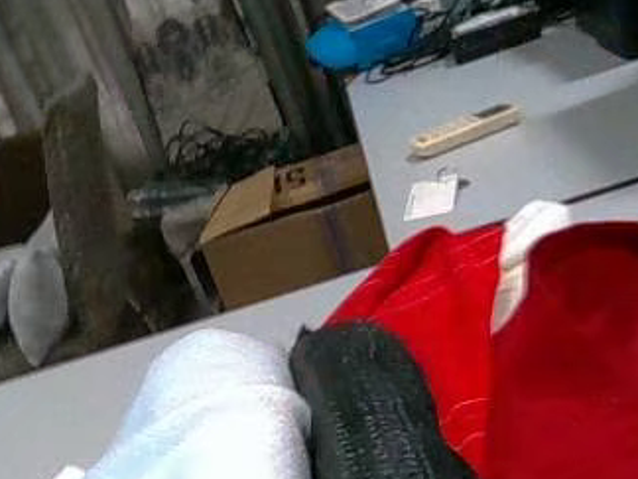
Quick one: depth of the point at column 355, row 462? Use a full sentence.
The estimated depth of the point at column 355, row 462 from the camera is 69 millimetres.
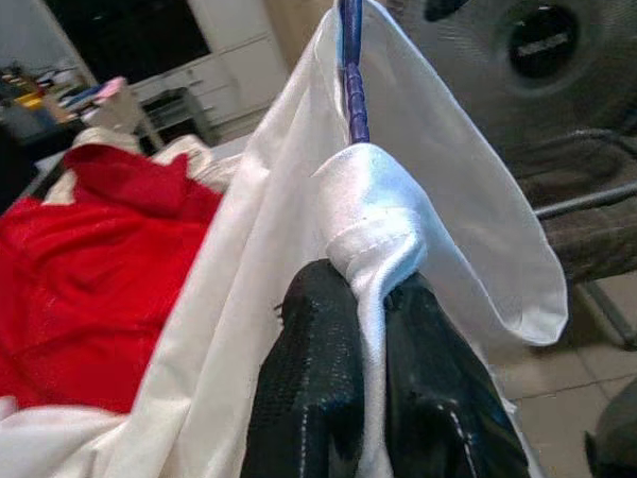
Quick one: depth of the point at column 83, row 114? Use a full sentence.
The estimated depth of the point at column 83, row 114 from the camera is 1238 millimetres.
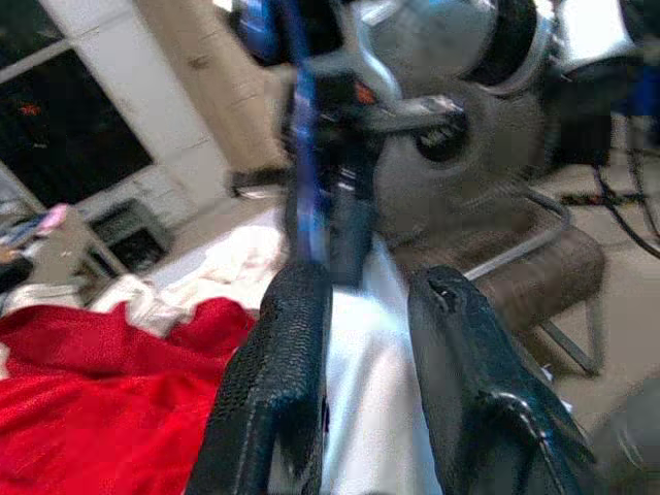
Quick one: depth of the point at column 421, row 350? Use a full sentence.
The estimated depth of the point at column 421, row 350 from the camera is 87 millimetres.
